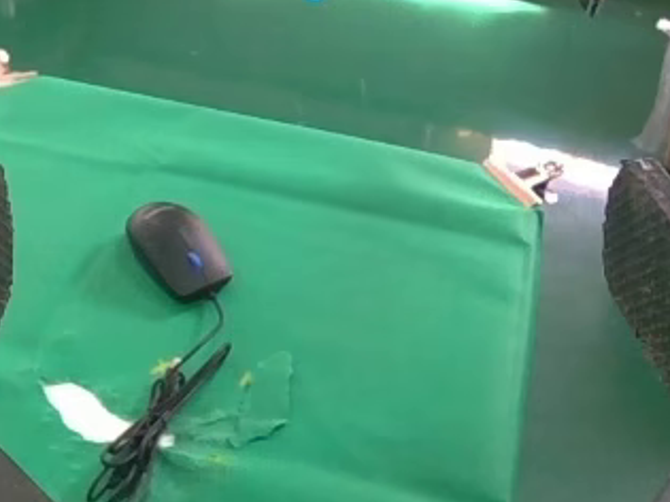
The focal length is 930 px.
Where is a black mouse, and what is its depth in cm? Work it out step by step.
Position in the image: (175, 249)
Edges: (149, 271), (207, 228)
Apparent size = sqrt((207 - 149)^2 + (271 - 228)^2) = 72 px
Actual size ≈ 5.9 cm
Distance = focal length * actual size / apparent size = 930 * 5.9 / 72 = 76.2 cm
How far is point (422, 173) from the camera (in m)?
0.881
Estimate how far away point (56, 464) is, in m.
0.597
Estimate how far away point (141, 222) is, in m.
0.756
